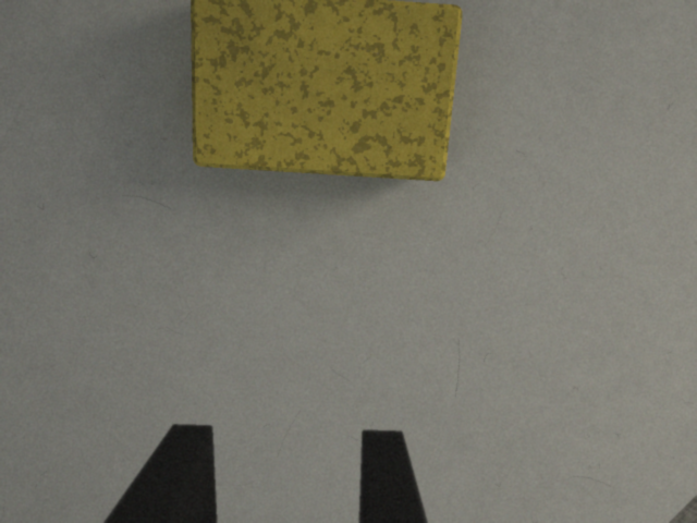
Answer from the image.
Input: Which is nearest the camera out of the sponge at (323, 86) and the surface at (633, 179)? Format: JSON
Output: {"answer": "sponge at (323, 86)"}
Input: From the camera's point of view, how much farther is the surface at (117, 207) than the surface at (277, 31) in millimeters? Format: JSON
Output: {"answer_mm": 53}
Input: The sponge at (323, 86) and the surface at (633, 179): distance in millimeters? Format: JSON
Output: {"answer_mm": 158}
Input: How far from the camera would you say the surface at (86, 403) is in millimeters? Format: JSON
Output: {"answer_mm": 324}
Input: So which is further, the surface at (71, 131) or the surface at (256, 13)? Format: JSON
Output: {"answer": "surface at (71, 131)"}
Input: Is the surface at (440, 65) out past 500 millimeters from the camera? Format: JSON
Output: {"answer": false}
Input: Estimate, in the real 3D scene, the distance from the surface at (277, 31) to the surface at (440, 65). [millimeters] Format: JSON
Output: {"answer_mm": 68}
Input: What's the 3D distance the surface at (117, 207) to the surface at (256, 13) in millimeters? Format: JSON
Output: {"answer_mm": 120}
